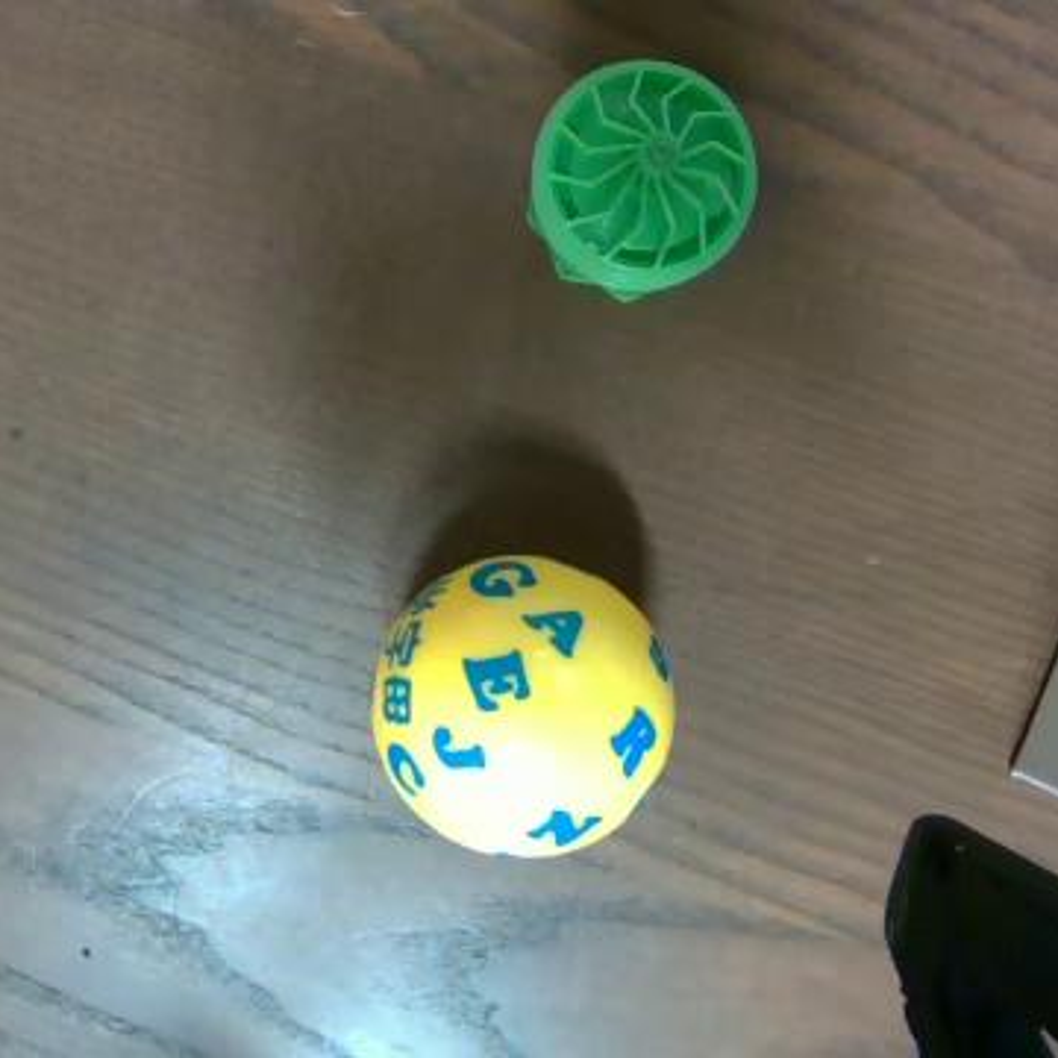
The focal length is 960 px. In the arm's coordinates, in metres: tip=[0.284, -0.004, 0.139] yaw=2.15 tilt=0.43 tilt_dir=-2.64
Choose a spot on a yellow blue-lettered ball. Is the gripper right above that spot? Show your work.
Yellow blue-lettered ball: at (521, 674)
Spot straight below the gripper: (397, 684)
Gap right in the image ≈ 0.024 m
Gap up in the image ≈ 0.004 m
Image right, in the arm's axes = (cos(yaw), sin(yaw)) = (cos(2.15), sin(2.15)) = (-0.547, 0.837)
Image up, in the arm's axes = (-sin(yaw), cos(yaw)) = (-0.837, -0.547)
Move = gap right × image right + gap up × image up = 0.024 × (-0.547, 0.837) + 0.004 × (-0.837, -0.547) = (-0.016, 0.018) m
New position = tip + move = (0.284, -0.004) + (-0.016, 0.018) = (0.268, 0.014) m
Length of the move = √((-0.016)² + 0.018²) = 0.024 m
Lined up (within 0.02 m)? 0.024 ≥ 0.02, so no
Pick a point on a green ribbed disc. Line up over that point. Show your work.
Green ribbed disc: at (645, 180)
Spot straight below the gripper: (397, 684)
Gap right in the image ≈ 0.056 m
Gap up in the image ≈ 0.111 m
Image right, in the arm's axes = (cos(yaw), sin(yaw)) = (cos(2.15), sin(2.15)) = (-0.547, 0.837)
Image up, in the arm's axes = (-sin(yaw), cos(yaw)) = (-0.837, -0.547)
Move = gap right × image right + gap up × image up = 0.056 × (-0.547, 0.837) + 0.111 × (-0.837, -0.547) = (-0.124, -0.014) m
New position = tip + move = (0.284, -0.004) + (-0.124, -0.014) = (0.160, -0.018) m
Length of the move = √((-0.124)² + (-0.014)²) = 0.125 m
Lined up before the move (within 0.02 m)? 0.125 ≥ 0.02, so no
